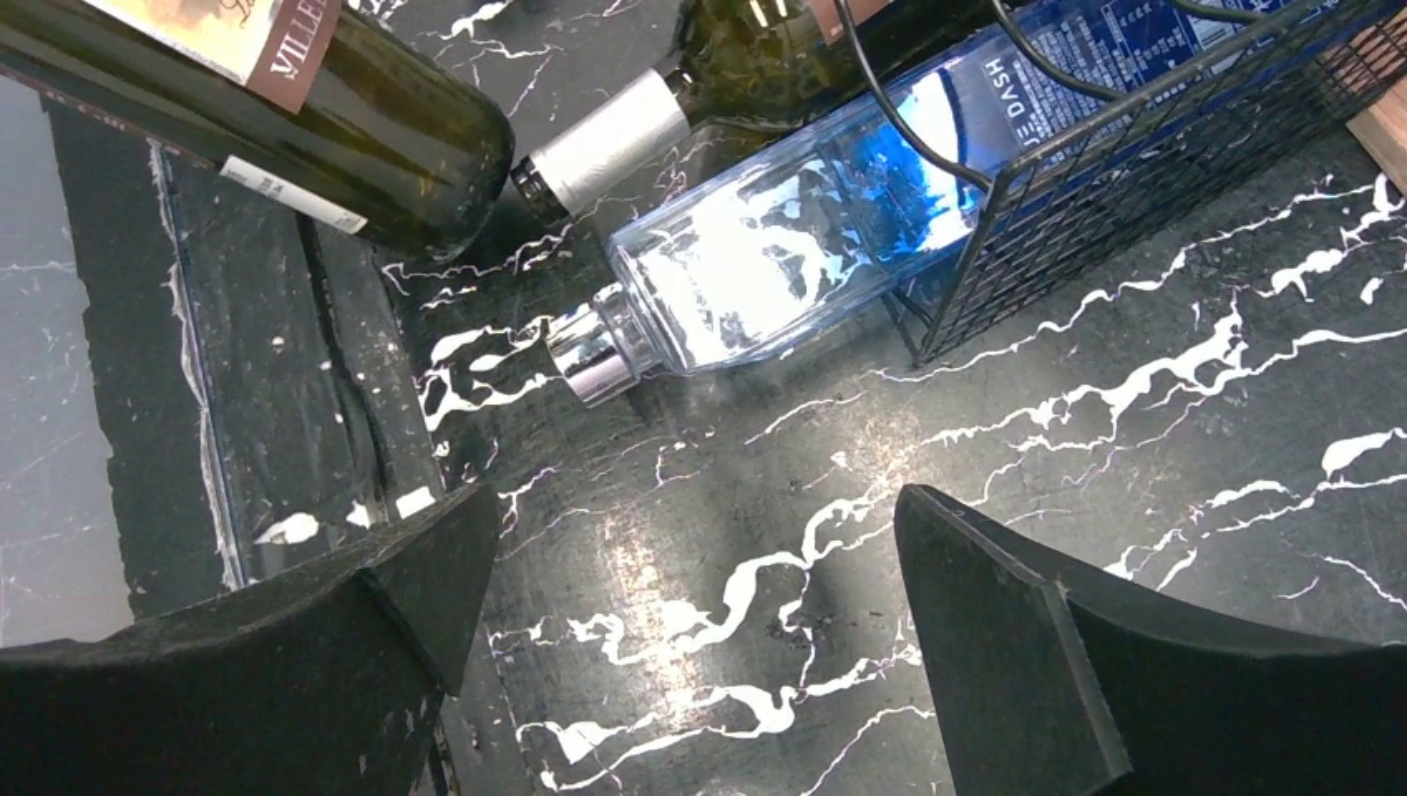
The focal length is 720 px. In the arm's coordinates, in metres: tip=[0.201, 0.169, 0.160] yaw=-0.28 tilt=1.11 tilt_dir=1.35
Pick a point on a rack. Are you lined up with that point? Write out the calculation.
Rack: at (1100, 165)
Spot straight below the gripper: (743, 533)
Gap right in the image: about 0.099 m
Gap up in the image: about 0.080 m
Image right, in the arm's axes = (cos(yaw), sin(yaw)) = (cos(-0.28), sin(-0.28)) = (0.961, -0.276)
Image up, in the arm's axes = (-sin(yaw), cos(yaw)) = (0.276, 0.961)
Move = gap right * image right + gap up * image up = 0.099 * (0.961, -0.276) + 0.080 * (0.276, 0.961) = (0.117, 0.050) m
Target = tip + move = (0.201, 0.169) + (0.117, 0.050) = (0.318, 0.219) m
Length of the move = sqrt(0.117^2 + 0.050^2) = 0.127 m
Lined up (within 0.02 m)? 0.127 >= 0.02, so no
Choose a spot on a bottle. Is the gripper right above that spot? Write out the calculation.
Bottle: at (276, 90)
Spot straight below the gripper: (743, 533)
Gap right in the image: about -0.135 m
Gap up in the image: about 0.133 m
Image right, in the arm's axes = (cos(yaw), sin(yaw)) = (cos(-0.28), sin(-0.28)) = (0.961, -0.276)
Image up, in the arm's axes = (-sin(yaw), cos(yaw)) = (0.276, 0.961)
Move = gap right * image right + gap up * image up = -0.135 * (0.961, -0.276) + 0.133 * (0.276, 0.961) = (-0.093, 0.165) m
Target = tip + move = (0.201, 0.169) + (-0.093, 0.165) = (0.108, 0.334) m
Length of the move = sqrt((-0.093)^2 + 0.165^2) = 0.189 m
Lined up (within 0.02 m)? 0.189 >= 0.02, so no
